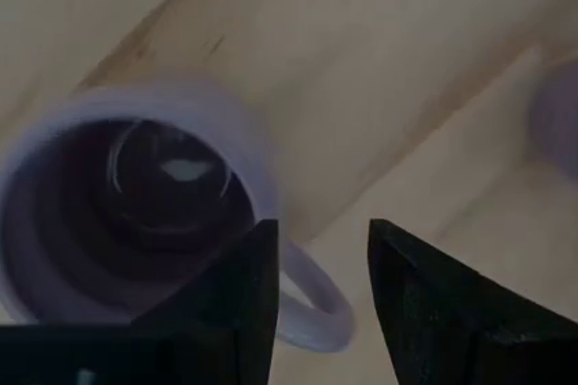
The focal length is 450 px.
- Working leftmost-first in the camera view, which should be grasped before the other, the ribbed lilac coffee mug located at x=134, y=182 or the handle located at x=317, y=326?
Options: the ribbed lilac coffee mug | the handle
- the ribbed lilac coffee mug
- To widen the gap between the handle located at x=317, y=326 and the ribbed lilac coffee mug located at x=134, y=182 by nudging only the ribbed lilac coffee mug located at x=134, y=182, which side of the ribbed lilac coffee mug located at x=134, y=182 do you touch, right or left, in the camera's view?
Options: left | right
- right
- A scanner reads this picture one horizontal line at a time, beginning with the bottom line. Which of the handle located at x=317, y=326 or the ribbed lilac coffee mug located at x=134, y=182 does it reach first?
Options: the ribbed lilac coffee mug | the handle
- the handle
